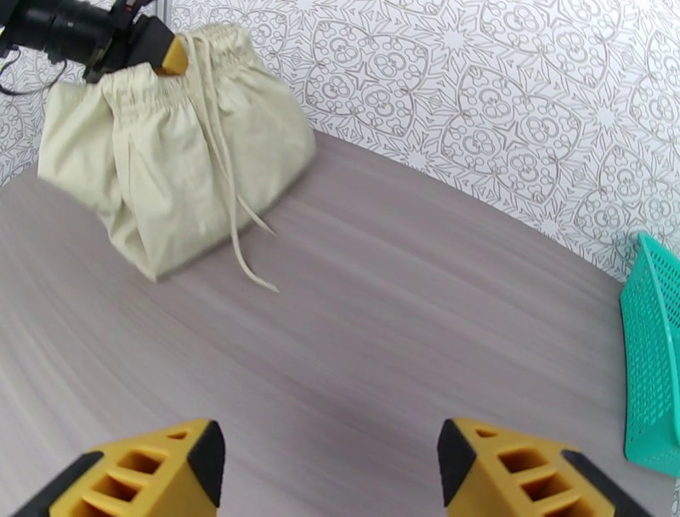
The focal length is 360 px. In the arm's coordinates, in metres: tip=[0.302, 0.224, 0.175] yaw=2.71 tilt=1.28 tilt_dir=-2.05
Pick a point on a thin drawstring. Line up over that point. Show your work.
Thin drawstring: pixel (235, 232)
Where the gripper would land: (312, 503)
Offset right in the image ≈ -0.090 m
Offset up in the image ≈ 0.246 m
Image right, in the arm's axes = (cos(yaw), sin(yaw)) = (cos(2.71), sin(2.71)) = (-0.908, 0.418)
Image up, in the arm's axes = (-sin(yaw), cos(yaw)) = (-0.418, -0.908)
Move = offset right · image right + offset up · image up = -0.090 · (-0.908, 0.418) + 0.246 · (-0.418, -0.908) = (-0.021, -0.261) m
Goal = tip + move = (0.302, 0.224) + (-0.021, -0.261) = (0.281, -0.037) m
Distance to move = √((-0.021)² + (-0.261)²) = 0.262 m
Lined up before the move (within 0.02 m)? 0.262 ≥ 0.02, so no
